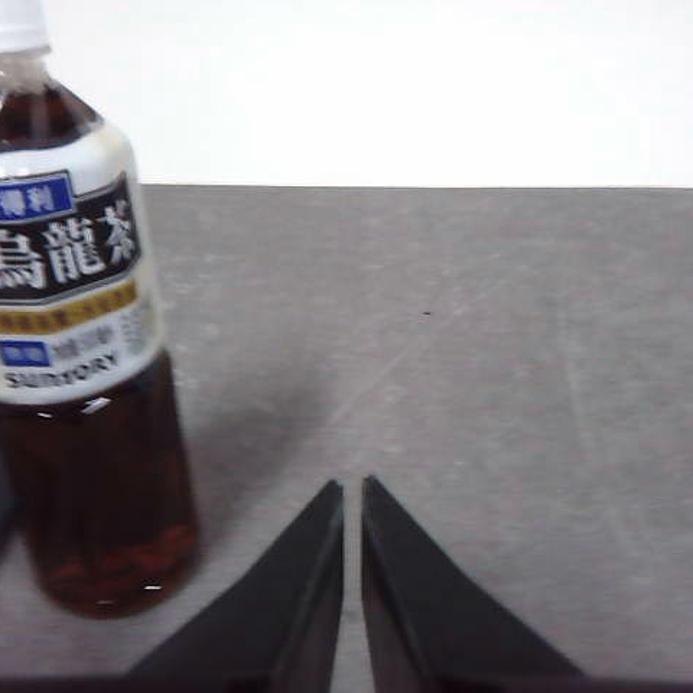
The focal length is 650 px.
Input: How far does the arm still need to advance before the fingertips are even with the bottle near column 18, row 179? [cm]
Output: The bottle near column 18, row 179 is 6.3 centimetres ahead.
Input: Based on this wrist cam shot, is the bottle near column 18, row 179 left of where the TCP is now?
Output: yes
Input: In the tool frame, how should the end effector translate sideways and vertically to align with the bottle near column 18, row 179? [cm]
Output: Go 8.3 centimetres to the left and 5.2 centimetres up.
